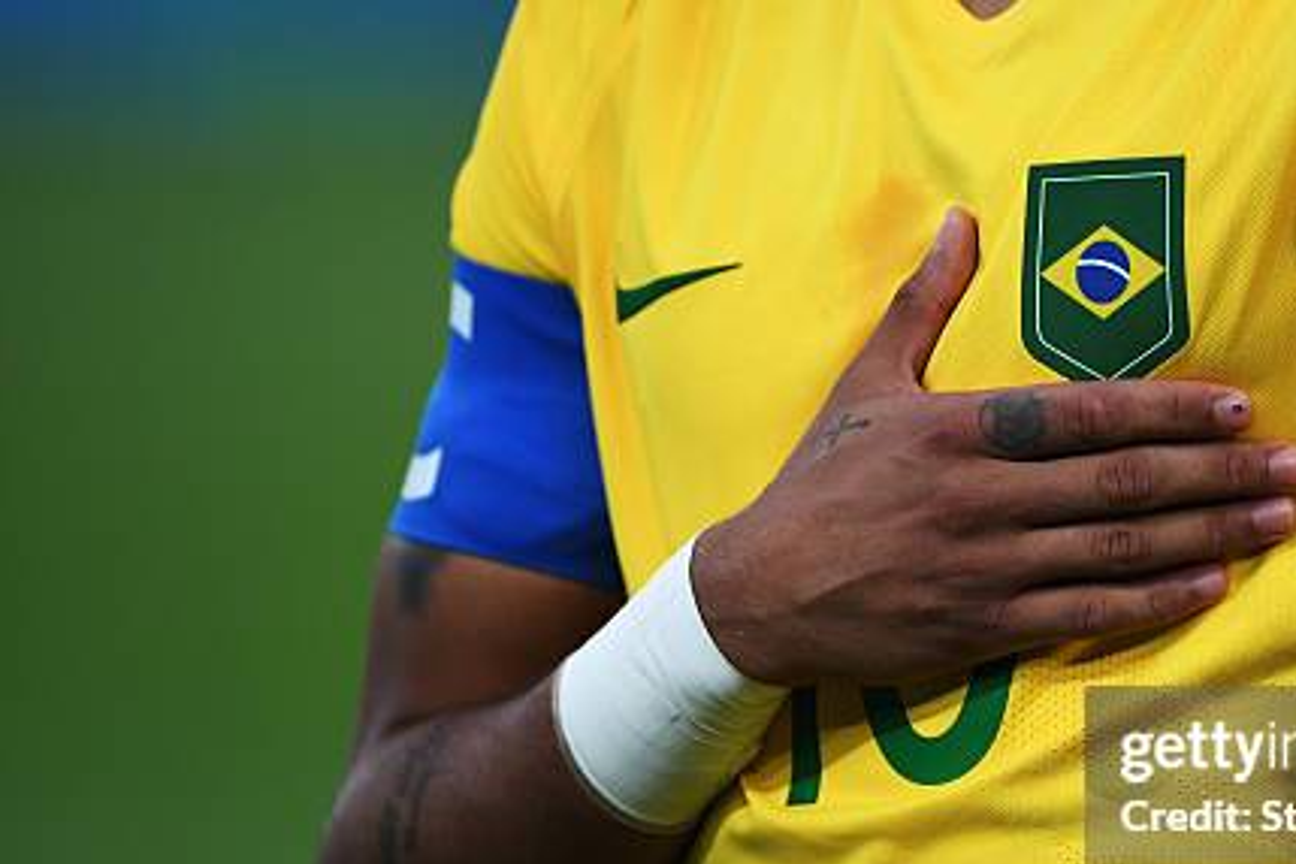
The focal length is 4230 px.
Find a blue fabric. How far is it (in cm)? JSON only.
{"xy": [512, 436], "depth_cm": 146.4}
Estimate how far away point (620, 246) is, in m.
1.37
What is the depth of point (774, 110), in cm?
134.1
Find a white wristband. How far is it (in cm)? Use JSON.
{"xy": [660, 705], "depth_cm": 133.3}
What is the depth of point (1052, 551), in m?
1.25
